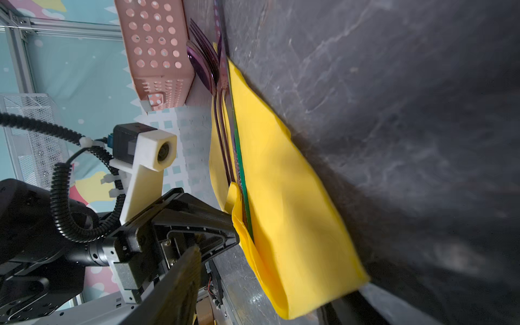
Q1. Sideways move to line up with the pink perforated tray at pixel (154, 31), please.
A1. 133mm to the left.

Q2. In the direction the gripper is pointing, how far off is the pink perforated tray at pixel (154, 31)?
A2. About 231mm.

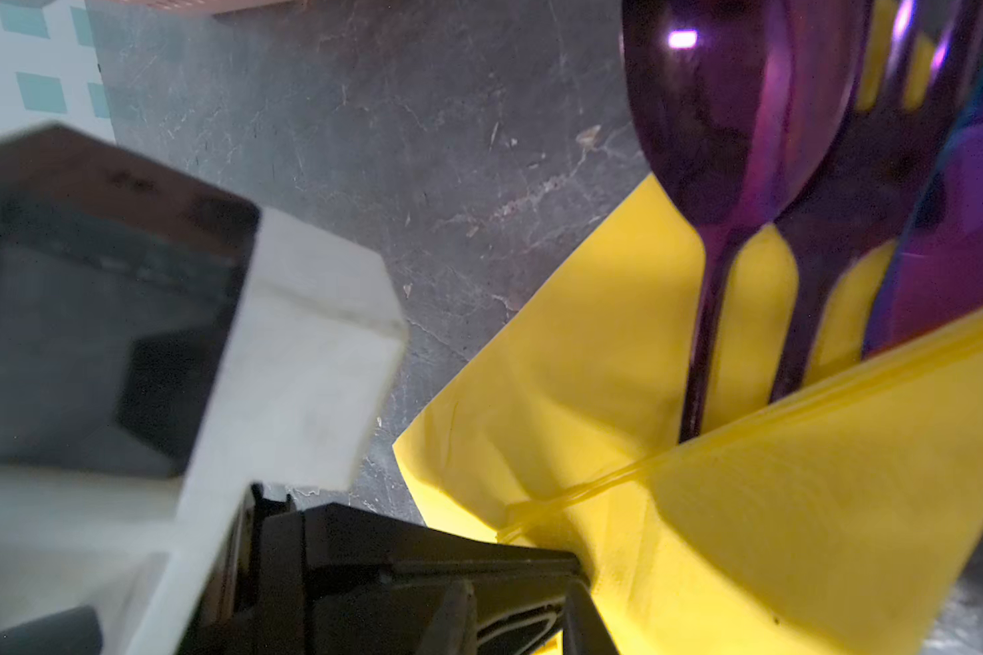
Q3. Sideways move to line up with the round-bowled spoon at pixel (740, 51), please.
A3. 37mm to the right.

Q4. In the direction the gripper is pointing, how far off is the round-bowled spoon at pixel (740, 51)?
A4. About 23mm.

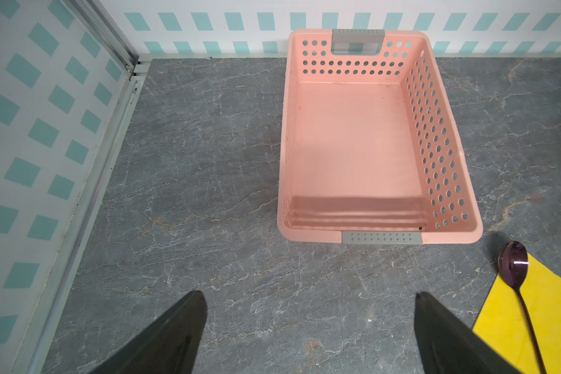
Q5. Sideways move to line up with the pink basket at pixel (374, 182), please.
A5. 103mm to the right.

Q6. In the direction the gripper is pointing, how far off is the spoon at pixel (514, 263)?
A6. About 130mm.

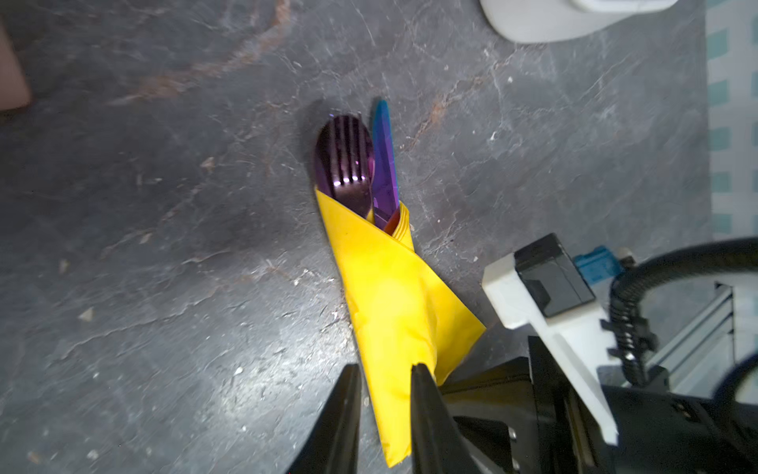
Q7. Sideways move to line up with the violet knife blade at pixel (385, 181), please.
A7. 3mm to the right.

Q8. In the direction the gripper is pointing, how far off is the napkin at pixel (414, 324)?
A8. About 72mm.

